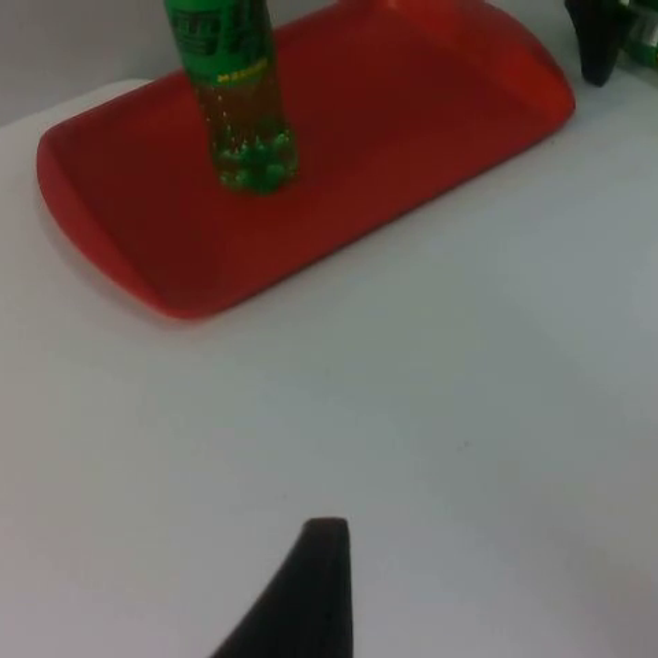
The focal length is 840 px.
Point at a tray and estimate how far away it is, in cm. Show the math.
Position in the image: (380, 124)
Opposite edges: (76, 247), (537, 38)
Apparent size = √((537 − 76)² + (247 − 38)²) = 506 px
Physical size ≈ 38.1 cm
Distance from the camera = focal length × physical size / apparent size = 840 × 38.1 / 506 = 63.2 cm
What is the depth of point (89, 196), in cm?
61.0
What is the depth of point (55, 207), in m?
0.581
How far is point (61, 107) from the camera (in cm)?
71.1
